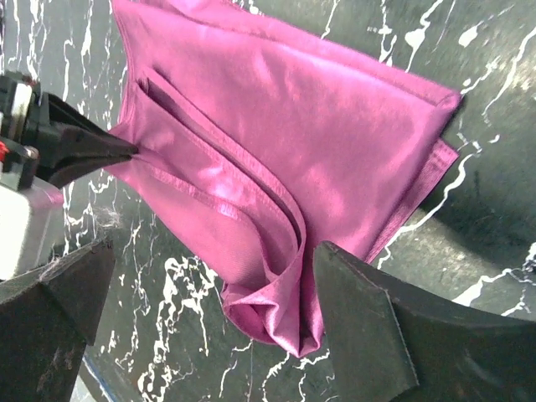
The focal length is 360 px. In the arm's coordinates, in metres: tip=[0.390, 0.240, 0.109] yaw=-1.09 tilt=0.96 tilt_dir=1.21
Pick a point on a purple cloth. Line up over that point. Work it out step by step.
Purple cloth: pixel (295, 157)
Spot straight below the gripper: (319, 210)
Error right in the image ≈ -0.017 m
Error up in the image ≈ 0.030 m
Image right, in the arm's axes = (cos(yaw), sin(yaw)) = (cos(-1.09), sin(-1.09)) = (0.462, -0.887)
Image up, in the arm's axes = (-sin(yaw), cos(yaw)) = (0.887, 0.462)
Move = error right × image right + error up × image up = -0.017 × (0.462, -0.887) + 0.030 × (0.887, 0.462) = (0.019, 0.029) m
Goal = tip + move = (0.390, 0.240) + (0.019, 0.029) = (0.409, 0.269) m
Length of the move = √(0.019² + 0.029²) = 0.035 m
Lined up already (within 0.02 m)? 0.035 ≥ 0.02, so no
